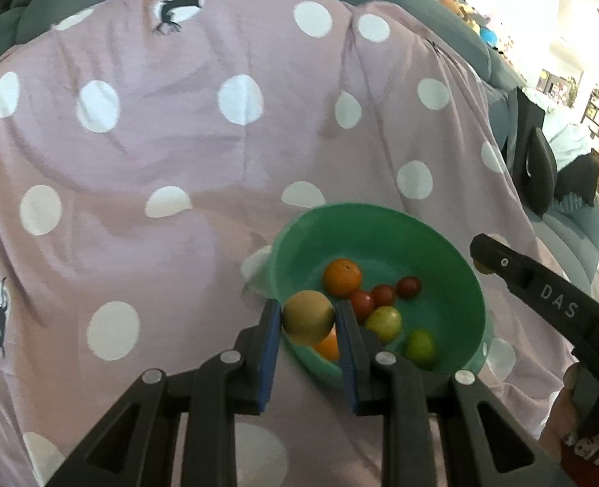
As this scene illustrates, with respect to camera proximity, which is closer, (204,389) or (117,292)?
(204,389)

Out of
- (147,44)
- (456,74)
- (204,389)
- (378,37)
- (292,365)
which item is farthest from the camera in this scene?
(456,74)

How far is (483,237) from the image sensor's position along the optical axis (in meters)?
0.145

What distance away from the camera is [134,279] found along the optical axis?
256mm

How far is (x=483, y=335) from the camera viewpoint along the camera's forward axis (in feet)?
0.555

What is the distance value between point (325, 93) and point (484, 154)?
317 millimetres

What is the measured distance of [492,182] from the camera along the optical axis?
374 millimetres

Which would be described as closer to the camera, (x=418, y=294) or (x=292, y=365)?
(x=292, y=365)

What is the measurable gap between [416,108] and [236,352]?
1.611 feet

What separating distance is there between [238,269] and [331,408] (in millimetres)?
152

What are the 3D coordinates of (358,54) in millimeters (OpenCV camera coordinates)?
(104, -345, 381)

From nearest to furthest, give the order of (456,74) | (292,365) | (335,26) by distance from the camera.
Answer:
(292,365), (335,26), (456,74)

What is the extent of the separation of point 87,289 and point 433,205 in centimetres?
51.3

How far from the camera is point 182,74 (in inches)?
10.10

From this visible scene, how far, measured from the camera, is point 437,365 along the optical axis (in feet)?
0.679

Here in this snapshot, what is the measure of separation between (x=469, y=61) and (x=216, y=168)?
898 millimetres

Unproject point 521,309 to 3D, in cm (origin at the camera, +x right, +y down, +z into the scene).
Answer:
(35.1, 10.5, 29.6)

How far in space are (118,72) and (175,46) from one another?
0.079m

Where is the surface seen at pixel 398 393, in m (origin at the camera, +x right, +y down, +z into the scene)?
(0.027, 0.041, 0.060)

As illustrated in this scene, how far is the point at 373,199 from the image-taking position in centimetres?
42.0

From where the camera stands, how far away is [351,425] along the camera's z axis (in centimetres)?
17.8

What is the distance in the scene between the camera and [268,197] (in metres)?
0.395

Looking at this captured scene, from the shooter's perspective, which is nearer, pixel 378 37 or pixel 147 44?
pixel 147 44
